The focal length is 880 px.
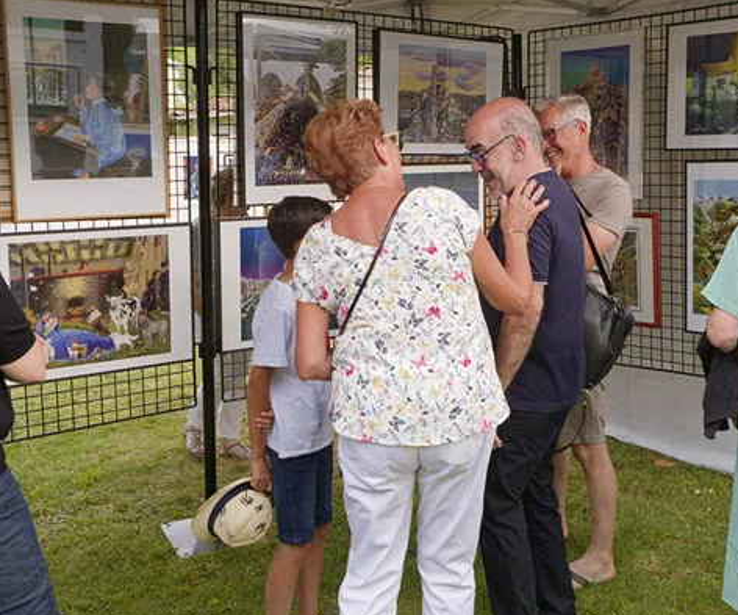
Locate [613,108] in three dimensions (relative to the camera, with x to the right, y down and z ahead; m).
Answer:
(1.39, -1.13, 4.94)

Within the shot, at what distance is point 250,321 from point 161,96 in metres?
1.05

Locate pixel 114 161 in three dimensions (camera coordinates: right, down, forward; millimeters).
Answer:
(-1020, -584, 3493)

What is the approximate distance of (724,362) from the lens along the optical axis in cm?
266

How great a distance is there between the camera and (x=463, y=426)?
2161 mm

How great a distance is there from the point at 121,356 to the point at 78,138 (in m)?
0.90

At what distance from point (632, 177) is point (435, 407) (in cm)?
326

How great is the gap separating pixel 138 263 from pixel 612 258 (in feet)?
6.33

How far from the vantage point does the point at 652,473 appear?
4.97 metres

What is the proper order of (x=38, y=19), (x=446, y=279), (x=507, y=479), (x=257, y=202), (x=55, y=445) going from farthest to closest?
(x=55, y=445)
(x=257, y=202)
(x=38, y=19)
(x=507, y=479)
(x=446, y=279)

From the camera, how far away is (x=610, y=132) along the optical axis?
5.00 metres

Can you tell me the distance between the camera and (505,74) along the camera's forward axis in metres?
4.59

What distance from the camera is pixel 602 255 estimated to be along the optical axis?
337 cm

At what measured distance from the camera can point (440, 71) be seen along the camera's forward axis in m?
4.31

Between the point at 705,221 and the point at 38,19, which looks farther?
the point at 705,221

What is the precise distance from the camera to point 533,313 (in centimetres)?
254

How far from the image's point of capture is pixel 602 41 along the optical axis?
489cm

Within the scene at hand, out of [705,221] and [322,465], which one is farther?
[705,221]

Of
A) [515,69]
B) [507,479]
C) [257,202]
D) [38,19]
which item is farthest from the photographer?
[515,69]

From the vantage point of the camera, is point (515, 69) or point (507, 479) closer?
point (507, 479)

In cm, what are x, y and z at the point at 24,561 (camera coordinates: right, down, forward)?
(-78, 57, 201)

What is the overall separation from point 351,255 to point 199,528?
1648 millimetres

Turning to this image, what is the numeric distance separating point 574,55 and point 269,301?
122 inches
